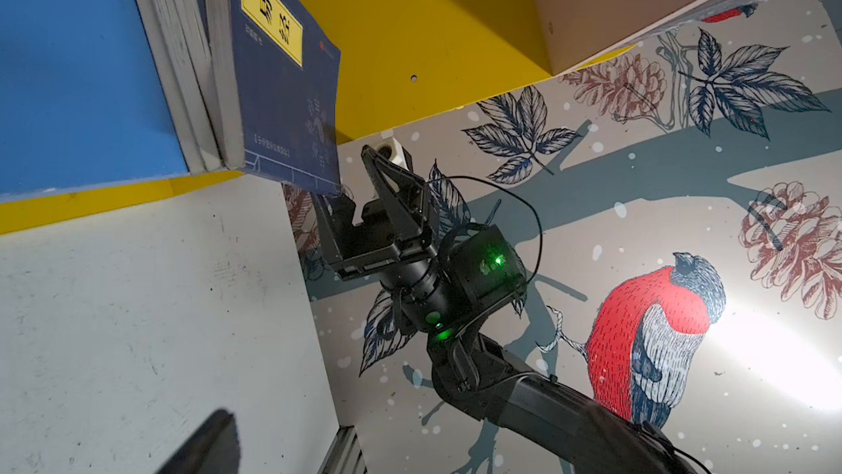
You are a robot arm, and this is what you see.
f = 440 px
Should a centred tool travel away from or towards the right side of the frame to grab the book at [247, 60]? Away from.
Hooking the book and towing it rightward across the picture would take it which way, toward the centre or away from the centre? Toward the centre.
